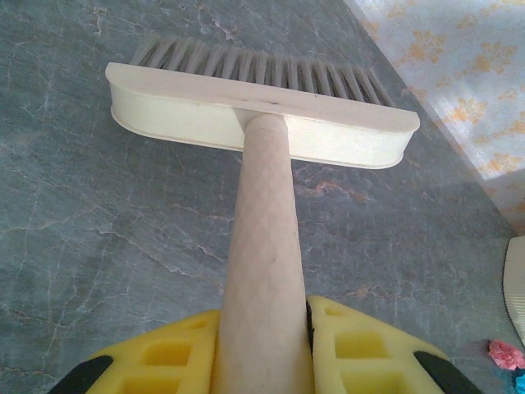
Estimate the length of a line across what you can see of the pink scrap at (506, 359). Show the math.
Real size ~ 3.5 cm
Endpoints: (506, 344), (506, 368)
Size in pixels = 368 - 344 = 24 px
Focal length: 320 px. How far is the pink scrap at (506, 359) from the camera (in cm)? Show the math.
Distance = focal length * real size / size in pixels = 320 * 3.5 / 24 = 46.7 cm
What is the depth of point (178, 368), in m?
0.07
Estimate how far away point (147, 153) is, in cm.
21.6
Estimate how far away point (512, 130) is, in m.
0.54
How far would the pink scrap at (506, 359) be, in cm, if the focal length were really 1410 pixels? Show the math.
Distance = focal length * real size / size in pixels = 1410 * 3.5 / 24 = 205.6 cm
